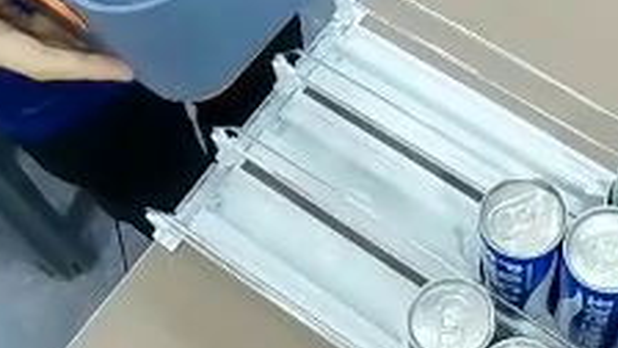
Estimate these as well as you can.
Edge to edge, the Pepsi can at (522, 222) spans 46 millimeters.
